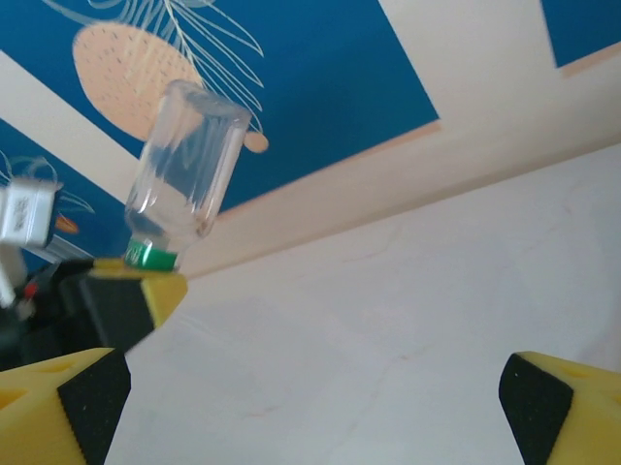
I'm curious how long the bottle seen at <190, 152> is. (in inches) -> 5.2
